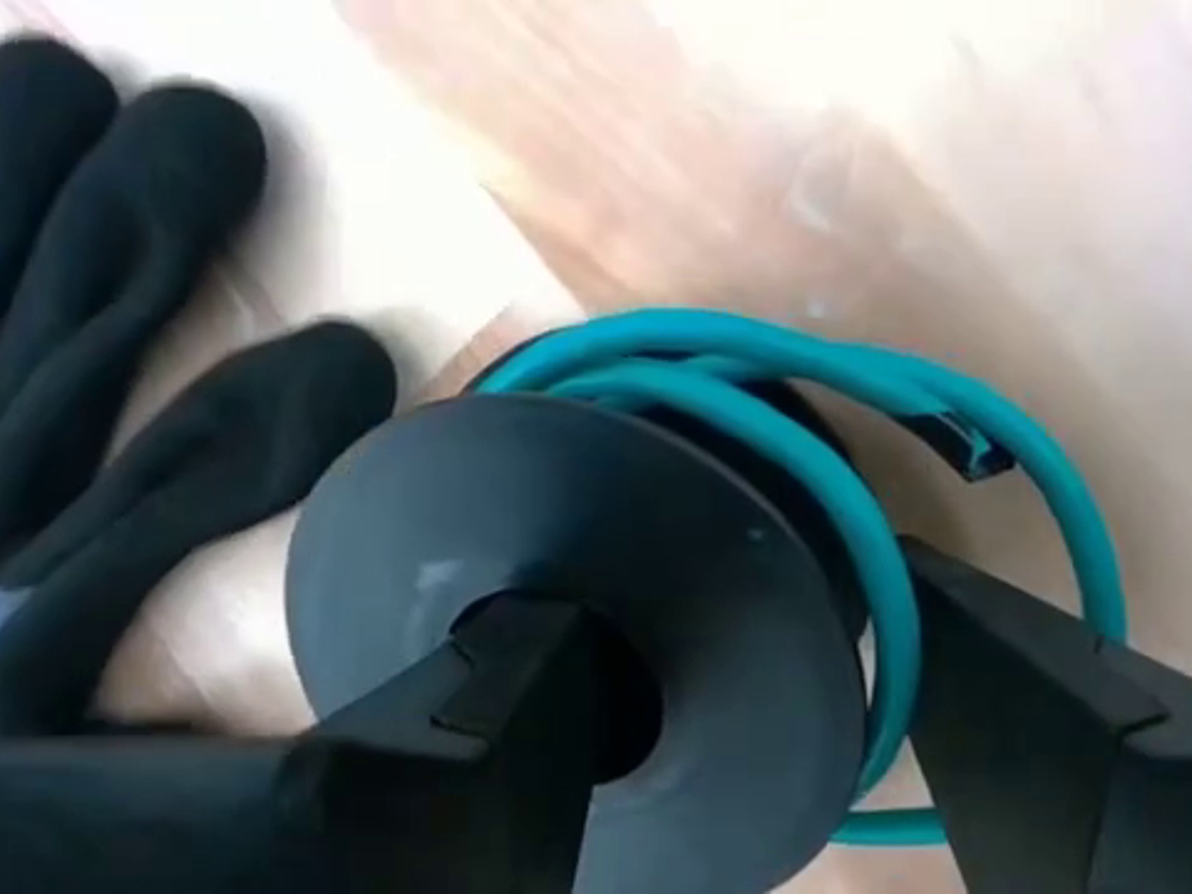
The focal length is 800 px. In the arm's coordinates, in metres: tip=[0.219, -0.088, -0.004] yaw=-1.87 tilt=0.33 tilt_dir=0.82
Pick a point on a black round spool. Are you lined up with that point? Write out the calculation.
Black round spool: at (582, 584)
Spot straight below the gripper: (743, 576)
Offset right in the picture: about -0.011 m
Offset up in the picture: about 0.009 m
Picture right, in the arm's axes = (cos(yaw), sin(yaw)) = (cos(-1.87), sin(-1.87)) = (-0.295, -0.956)
Picture up, in the arm's axes = (-sin(yaw), cos(yaw)) = (0.956, -0.295)
Move = offset right * picture right + offset up * picture up = -0.011 * (-0.295, -0.956) + 0.009 * (0.956, -0.295) = (0.012, 0.008) m
New position = tip + move = (0.219, -0.088) + (0.012, 0.008) = (0.231, -0.080) m
Distance to move = sqrt(0.012^2 + 0.008^2) = 0.014 m
Lined up (within 0.02 m)? 0.014 < 0.02, so yes
